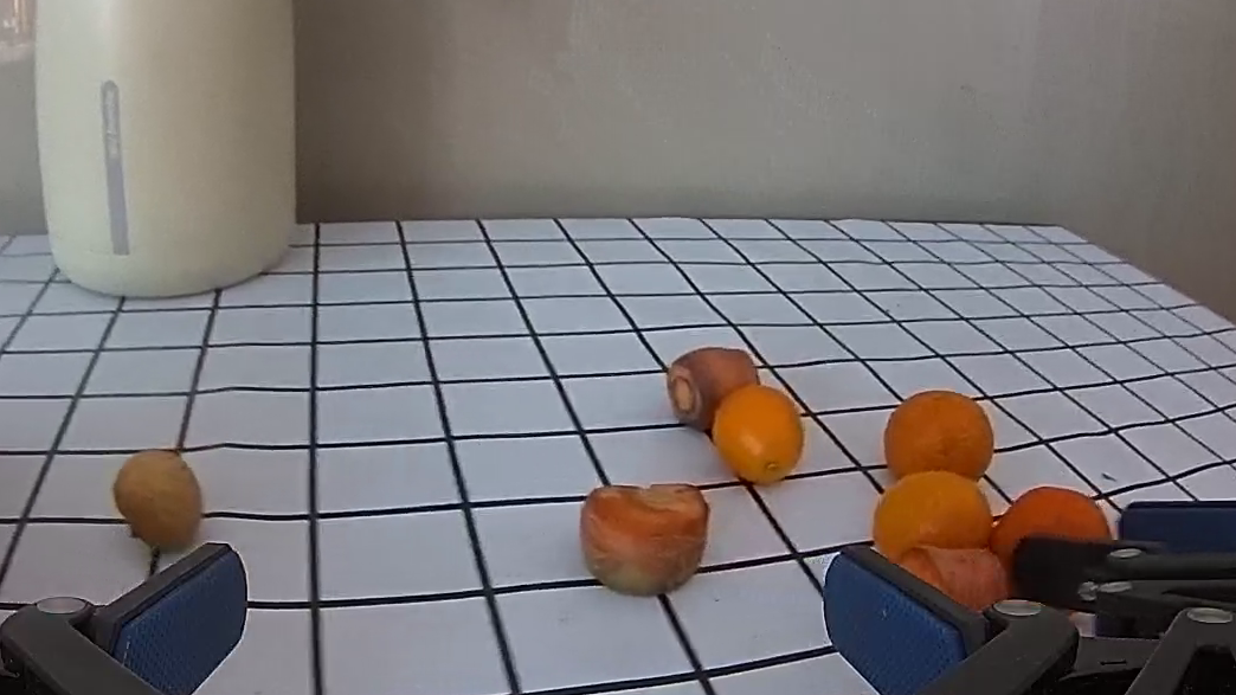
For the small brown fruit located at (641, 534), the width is 3.4 centimeters.
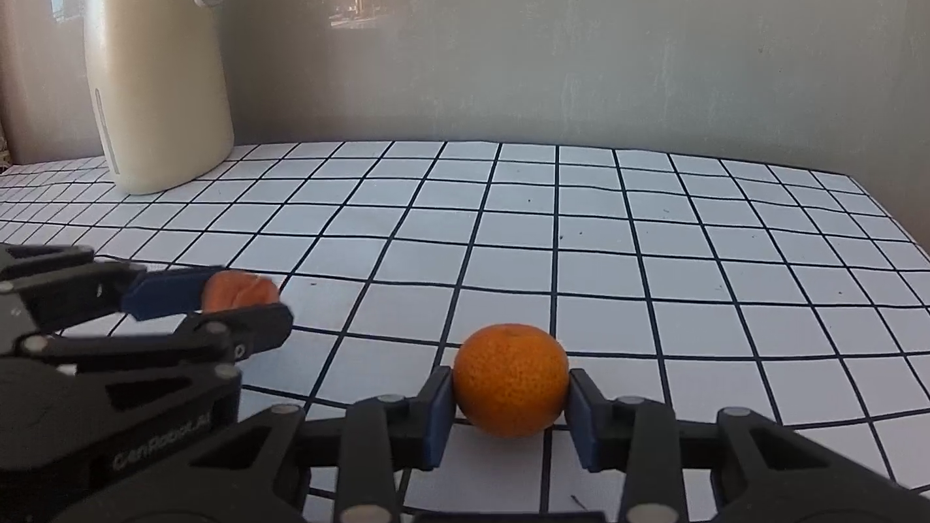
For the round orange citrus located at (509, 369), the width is 3.0 centimeters.
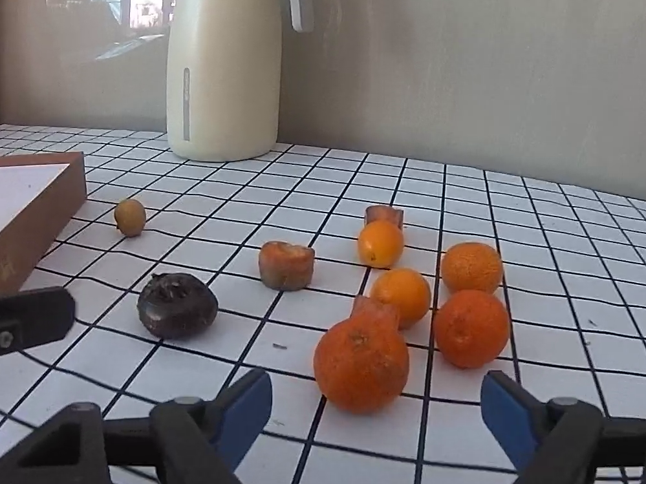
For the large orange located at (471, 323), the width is 3.9 centimeters.
